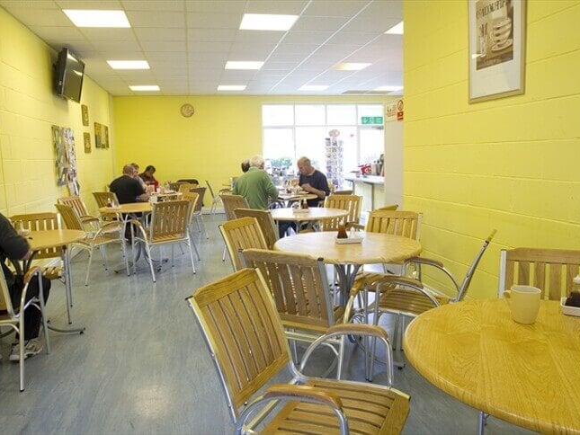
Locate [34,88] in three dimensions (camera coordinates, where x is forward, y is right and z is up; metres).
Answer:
(5.27, -3.04, 1.54)

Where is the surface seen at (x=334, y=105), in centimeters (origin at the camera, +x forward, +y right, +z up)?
(1186, 119, 297)

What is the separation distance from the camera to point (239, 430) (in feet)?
4.25

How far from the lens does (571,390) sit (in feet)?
3.40

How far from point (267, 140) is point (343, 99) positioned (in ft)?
7.57

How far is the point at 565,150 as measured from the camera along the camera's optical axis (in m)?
2.50

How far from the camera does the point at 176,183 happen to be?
940 cm

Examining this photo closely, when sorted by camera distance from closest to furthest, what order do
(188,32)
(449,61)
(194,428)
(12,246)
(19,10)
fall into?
1. (194,428)
2. (12,246)
3. (449,61)
4. (19,10)
5. (188,32)

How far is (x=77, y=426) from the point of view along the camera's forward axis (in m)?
2.18

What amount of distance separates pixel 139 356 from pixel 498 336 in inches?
93.8

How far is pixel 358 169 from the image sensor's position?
11.0m

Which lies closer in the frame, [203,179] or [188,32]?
[188,32]

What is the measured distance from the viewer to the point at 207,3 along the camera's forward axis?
15.2 feet

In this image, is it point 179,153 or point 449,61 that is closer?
point 449,61

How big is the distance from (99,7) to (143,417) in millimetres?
4190

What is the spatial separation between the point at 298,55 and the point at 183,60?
1.85m

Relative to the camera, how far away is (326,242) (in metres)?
2.90

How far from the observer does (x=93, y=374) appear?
2.73 meters

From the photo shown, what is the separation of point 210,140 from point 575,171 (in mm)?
9485

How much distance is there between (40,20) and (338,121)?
321 inches

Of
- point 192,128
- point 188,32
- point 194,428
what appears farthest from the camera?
point 192,128

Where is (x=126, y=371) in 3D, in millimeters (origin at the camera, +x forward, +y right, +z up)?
(2767, -1020, -961)

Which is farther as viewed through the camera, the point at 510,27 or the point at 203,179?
the point at 203,179
